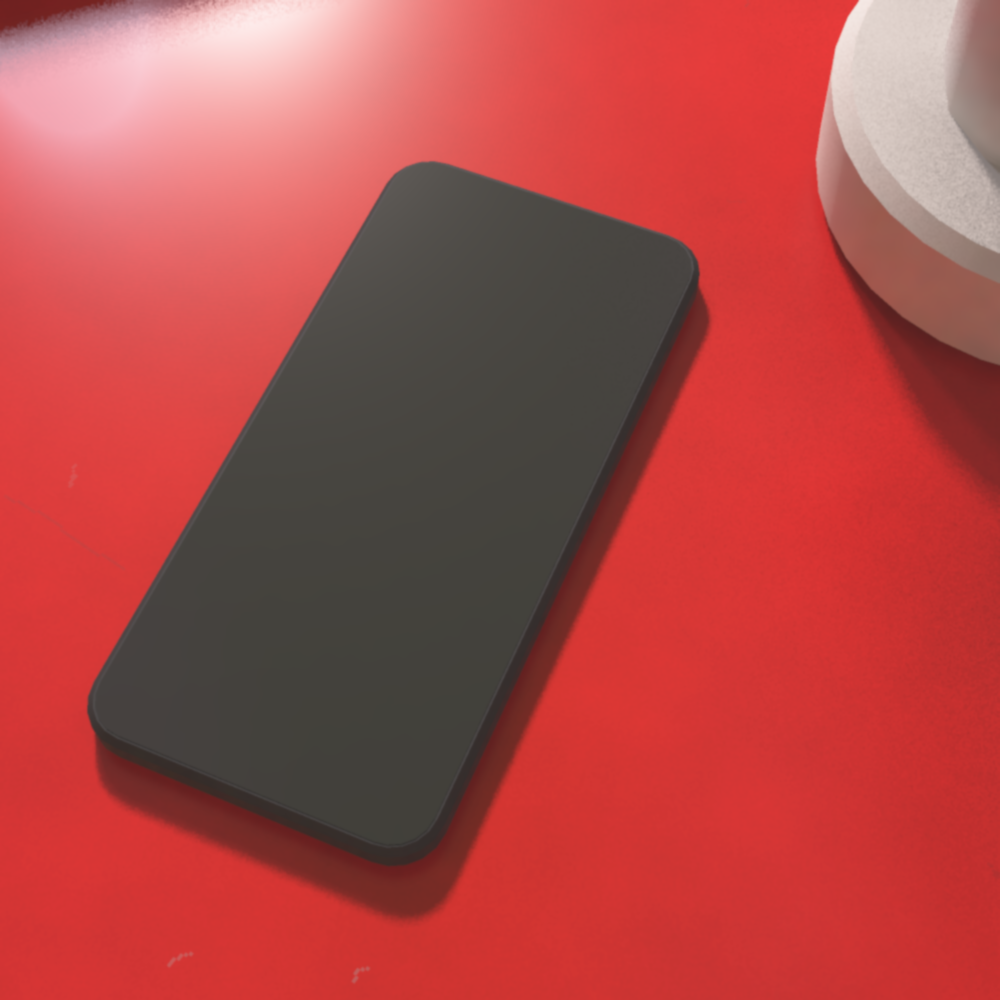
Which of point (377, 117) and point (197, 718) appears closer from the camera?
point (197, 718)

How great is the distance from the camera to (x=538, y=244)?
0.427m

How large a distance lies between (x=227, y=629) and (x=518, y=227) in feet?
0.389

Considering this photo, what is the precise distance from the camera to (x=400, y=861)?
0.359m

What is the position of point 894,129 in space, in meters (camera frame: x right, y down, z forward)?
(0.086, -0.081, 0.407)

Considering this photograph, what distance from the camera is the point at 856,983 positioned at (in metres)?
0.349

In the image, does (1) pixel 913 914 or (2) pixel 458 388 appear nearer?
(1) pixel 913 914

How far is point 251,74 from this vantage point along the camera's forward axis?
0.466 m

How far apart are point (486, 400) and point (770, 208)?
0.089 meters

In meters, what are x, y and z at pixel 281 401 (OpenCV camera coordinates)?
(-0.048, -0.022, 0.407)

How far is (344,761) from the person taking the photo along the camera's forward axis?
36.5cm

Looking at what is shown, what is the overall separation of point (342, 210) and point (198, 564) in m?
0.103

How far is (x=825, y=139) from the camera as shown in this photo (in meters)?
0.428

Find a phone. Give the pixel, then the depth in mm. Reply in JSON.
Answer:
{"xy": [399, 513], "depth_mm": 392}

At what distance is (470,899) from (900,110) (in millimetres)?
195

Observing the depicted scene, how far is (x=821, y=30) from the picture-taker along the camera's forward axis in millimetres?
469

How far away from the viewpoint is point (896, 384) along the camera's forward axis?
1.363 ft
